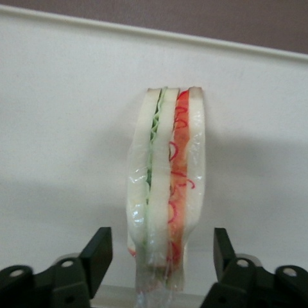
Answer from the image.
The sandwich at (x=166, y=186): nearer than 2 cm to the end effector's fingertips?
no

